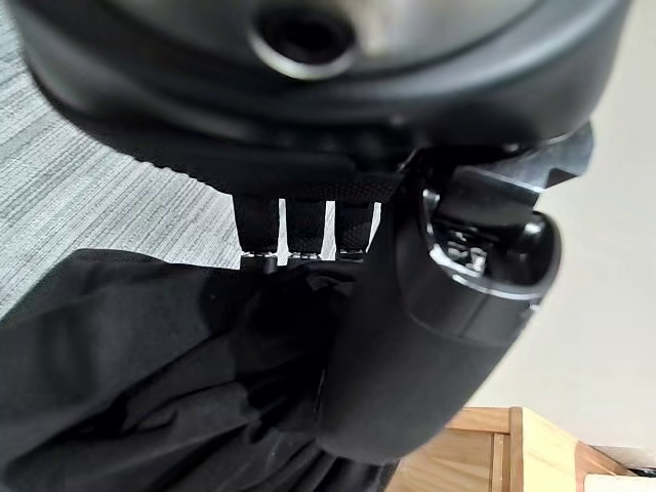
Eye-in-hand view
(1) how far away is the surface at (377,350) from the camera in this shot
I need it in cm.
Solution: 8.0 cm.
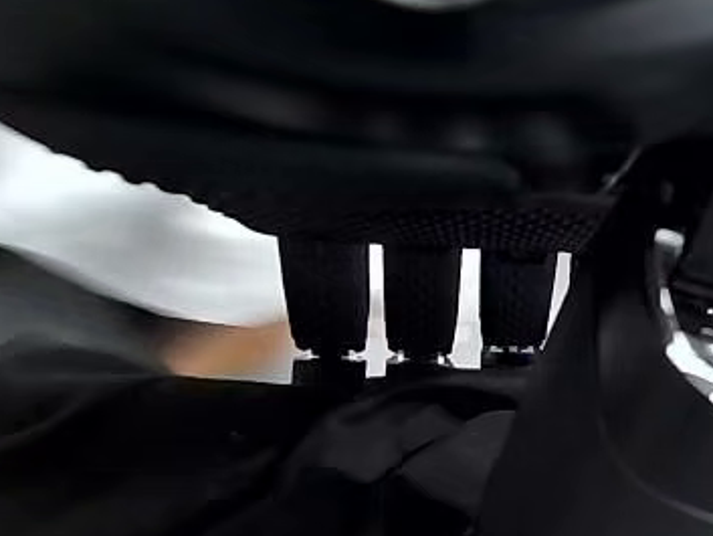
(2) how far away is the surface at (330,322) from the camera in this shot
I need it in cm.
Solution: 14.5 cm.
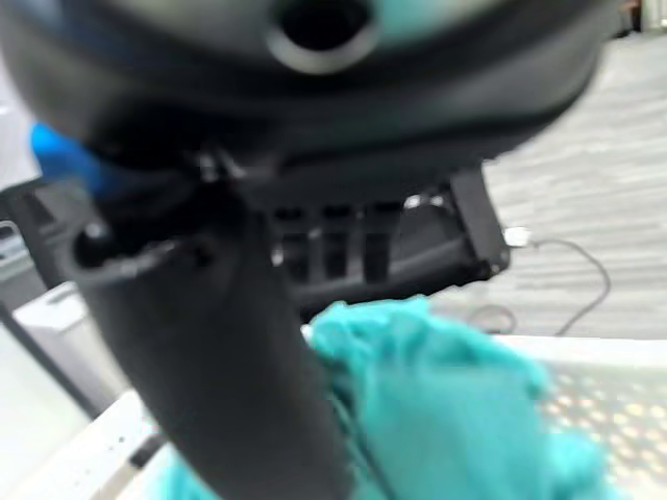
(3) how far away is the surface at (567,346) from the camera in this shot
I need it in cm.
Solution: 14.4 cm.
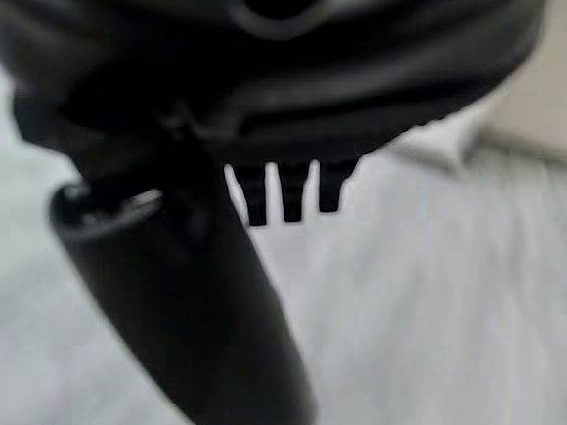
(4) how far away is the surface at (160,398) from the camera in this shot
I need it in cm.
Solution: 58.2 cm.
